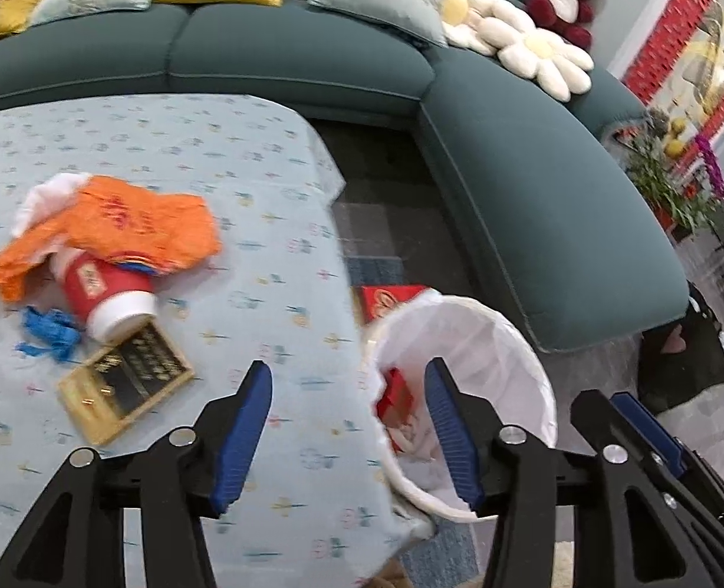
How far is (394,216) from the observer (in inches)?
41.26

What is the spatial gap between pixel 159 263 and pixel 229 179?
0.465 feet

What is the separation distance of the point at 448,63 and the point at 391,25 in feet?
0.67

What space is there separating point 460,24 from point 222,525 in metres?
1.57

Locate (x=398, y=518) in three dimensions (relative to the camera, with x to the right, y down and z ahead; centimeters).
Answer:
(3.2, 18.6, 25.8)

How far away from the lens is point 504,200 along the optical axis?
0.64m

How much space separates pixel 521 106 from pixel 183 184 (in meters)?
0.91

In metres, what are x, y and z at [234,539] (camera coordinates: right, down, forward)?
(-0.080, 0.163, 0.187)

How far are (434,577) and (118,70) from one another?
131.4cm

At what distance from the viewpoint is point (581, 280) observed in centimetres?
55.3

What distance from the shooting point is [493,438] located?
0.268ft

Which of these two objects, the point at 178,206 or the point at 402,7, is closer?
the point at 178,206

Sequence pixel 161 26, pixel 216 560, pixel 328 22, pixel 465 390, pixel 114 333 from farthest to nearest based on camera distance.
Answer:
pixel 328 22
pixel 161 26
pixel 465 390
pixel 114 333
pixel 216 560

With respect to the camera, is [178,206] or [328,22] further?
[328,22]

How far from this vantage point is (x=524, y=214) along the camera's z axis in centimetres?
61.4

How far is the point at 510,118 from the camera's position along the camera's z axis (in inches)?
30.46

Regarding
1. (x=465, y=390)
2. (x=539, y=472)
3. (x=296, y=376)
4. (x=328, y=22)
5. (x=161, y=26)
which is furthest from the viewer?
(x=328, y=22)

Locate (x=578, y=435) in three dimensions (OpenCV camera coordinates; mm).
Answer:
(615, 410, 845)

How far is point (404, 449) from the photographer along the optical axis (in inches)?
20.16

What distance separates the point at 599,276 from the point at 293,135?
57.4 centimetres

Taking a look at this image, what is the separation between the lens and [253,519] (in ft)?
0.65

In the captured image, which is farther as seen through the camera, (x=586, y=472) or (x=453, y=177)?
(x=453, y=177)

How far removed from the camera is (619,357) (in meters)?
1.07
